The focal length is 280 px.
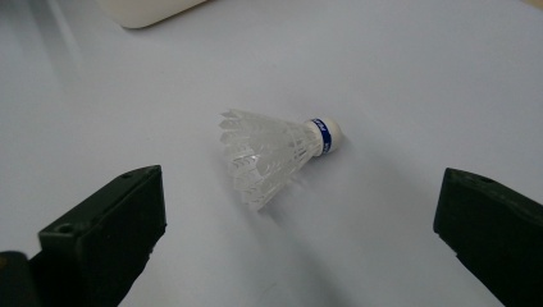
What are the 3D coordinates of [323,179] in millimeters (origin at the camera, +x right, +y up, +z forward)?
(36, -18, 191)

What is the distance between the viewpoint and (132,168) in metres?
0.208

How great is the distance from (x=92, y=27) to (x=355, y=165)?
0.311 metres

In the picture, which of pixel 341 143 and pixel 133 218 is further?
pixel 341 143

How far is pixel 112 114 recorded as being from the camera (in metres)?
0.237

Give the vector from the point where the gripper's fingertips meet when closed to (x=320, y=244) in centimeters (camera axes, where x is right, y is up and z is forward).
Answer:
(2.1, -4.9, 5.7)

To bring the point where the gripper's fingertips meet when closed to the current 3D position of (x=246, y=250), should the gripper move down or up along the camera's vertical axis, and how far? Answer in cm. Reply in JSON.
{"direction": "down", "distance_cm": 5.3}

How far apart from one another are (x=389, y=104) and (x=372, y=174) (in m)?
0.067

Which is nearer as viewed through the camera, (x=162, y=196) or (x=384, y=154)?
(x=162, y=196)

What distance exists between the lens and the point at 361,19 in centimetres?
27.7

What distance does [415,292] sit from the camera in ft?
0.501

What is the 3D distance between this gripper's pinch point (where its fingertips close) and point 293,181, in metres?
0.081

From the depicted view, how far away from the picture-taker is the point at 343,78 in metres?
0.239

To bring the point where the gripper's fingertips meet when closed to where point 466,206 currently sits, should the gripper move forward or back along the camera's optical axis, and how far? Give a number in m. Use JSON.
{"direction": "back", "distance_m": 0.035}

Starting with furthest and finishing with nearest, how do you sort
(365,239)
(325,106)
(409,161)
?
(325,106), (409,161), (365,239)

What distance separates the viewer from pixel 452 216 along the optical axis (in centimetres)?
8.3

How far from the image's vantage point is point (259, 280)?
0.531 ft

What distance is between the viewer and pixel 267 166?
0.152 m

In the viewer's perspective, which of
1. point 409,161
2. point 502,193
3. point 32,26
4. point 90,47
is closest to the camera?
point 502,193

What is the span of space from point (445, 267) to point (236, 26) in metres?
0.270

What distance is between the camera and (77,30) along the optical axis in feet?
0.987

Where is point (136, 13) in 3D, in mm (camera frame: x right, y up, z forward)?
(-132, 137, 270)

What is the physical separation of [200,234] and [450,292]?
148mm

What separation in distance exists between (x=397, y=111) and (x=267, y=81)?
110mm

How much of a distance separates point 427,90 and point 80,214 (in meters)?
0.247

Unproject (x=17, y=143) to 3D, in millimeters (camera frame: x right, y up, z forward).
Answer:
(-210, 8, 229)

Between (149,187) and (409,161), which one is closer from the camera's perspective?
(149,187)
